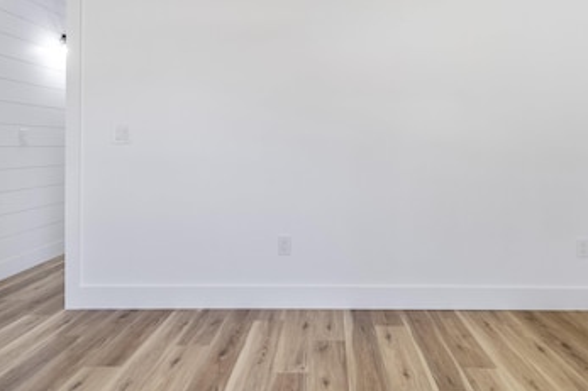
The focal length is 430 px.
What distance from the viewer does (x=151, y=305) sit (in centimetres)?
292

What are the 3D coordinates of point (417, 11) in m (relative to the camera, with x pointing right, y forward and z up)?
(0.80, 2.59, 1.19)

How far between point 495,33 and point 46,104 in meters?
3.66

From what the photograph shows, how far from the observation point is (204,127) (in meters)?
2.80

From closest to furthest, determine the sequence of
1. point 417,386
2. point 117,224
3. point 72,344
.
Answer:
point 417,386 → point 72,344 → point 117,224

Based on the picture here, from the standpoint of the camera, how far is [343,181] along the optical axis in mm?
2762

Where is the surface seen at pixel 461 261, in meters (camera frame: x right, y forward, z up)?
(1.08, 2.74, -0.41)

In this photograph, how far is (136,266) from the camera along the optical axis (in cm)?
293

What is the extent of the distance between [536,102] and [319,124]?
4.58 feet

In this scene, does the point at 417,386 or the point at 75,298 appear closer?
the point at 417,386

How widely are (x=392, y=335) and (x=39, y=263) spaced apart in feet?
10.1

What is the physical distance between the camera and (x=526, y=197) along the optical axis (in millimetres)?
2665

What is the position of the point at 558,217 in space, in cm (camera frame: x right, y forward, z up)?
(169, 266, -13)

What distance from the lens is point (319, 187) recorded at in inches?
109

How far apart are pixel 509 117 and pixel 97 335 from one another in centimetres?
272

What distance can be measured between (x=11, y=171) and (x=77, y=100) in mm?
1131

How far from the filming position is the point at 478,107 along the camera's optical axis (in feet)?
8.63

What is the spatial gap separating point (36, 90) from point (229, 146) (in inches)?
80.3

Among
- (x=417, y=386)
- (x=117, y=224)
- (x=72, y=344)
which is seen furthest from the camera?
(x=117, y=224)

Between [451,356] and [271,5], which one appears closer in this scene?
[451,356]

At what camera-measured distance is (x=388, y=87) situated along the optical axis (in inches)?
105

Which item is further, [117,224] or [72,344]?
[117,224]

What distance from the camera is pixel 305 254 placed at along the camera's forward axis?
9.27 ft
